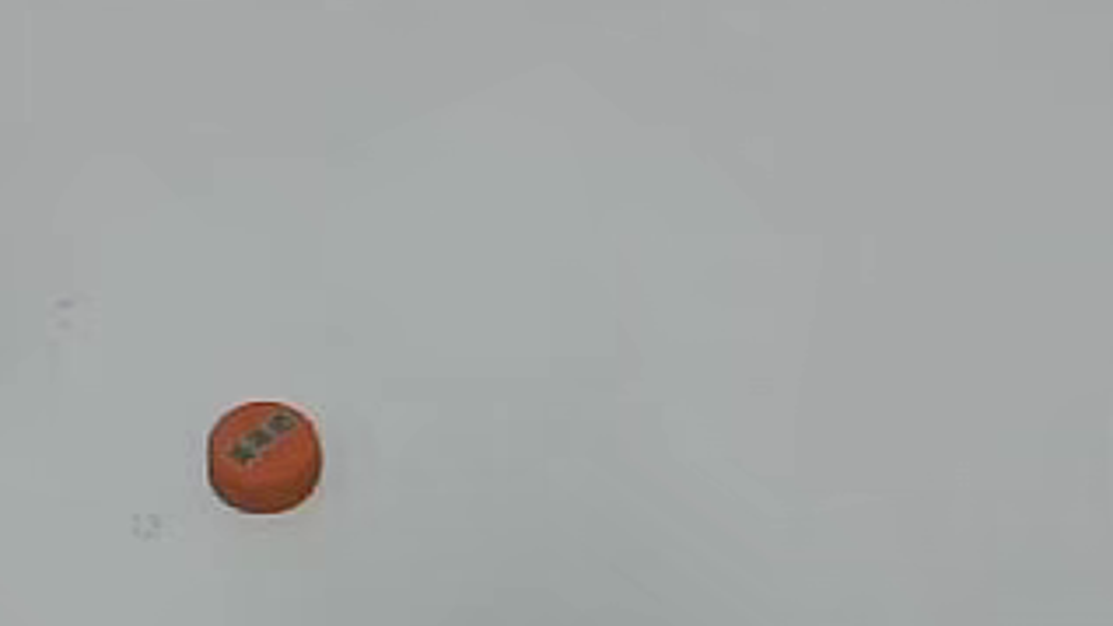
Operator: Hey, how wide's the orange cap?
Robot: approximately 2.9 cm
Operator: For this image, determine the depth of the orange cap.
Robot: approximately 44.8 cm
